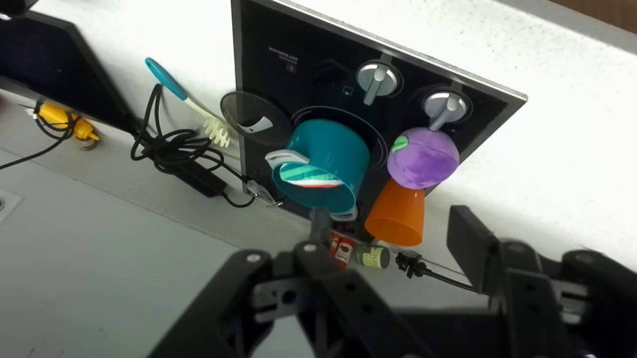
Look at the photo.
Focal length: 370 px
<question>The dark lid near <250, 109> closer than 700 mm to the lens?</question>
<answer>yes</answer>
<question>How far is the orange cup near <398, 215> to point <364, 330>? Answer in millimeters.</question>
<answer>About 390 mm, straight-line.</answer>
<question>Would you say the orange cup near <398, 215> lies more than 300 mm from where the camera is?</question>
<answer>yes</answer>
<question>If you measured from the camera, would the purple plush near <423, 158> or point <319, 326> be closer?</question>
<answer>Point <319, 326>, I think.</answer>
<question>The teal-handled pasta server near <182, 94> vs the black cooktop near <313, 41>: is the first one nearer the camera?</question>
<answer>no</answer>
